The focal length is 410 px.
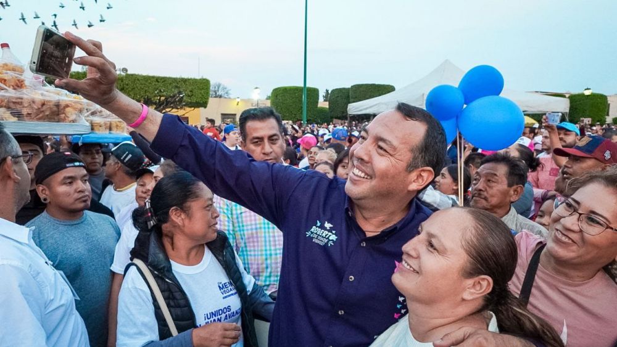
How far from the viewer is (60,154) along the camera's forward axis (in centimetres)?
323

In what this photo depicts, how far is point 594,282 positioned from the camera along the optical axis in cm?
188

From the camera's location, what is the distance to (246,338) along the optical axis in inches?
97.5

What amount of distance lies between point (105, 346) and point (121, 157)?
199cm

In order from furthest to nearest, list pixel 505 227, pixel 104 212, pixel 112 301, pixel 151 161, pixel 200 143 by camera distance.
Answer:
pixel 151 161
pixel 104 212
pixel 112 301
pixel 200 143
pixel 505 227

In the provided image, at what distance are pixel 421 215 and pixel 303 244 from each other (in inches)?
22.9

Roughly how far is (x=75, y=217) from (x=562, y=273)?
3157 millimetres

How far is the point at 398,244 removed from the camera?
1769 mm

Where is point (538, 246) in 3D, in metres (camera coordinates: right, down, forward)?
(1.16, 0.37, 2.05)

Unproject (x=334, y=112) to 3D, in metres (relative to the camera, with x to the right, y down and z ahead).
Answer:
(2.64, -6.14, 40.91)

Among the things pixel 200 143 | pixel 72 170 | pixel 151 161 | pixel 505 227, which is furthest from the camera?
pixel 151 161

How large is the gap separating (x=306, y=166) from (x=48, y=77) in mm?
6168

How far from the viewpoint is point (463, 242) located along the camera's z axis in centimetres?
147

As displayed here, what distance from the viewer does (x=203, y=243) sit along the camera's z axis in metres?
2.42

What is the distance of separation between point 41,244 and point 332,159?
4126 mm

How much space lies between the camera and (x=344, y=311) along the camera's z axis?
169cm

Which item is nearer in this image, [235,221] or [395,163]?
[395,163]

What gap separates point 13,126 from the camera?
92.1 inches

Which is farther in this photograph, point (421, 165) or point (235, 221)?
point (235, 221)

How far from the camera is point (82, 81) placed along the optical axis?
1.51 metres

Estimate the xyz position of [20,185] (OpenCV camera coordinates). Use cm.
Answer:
(-136, 6, 192)

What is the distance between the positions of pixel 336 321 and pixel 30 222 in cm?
247

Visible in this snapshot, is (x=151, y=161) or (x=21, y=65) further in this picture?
(x=151, y=161)
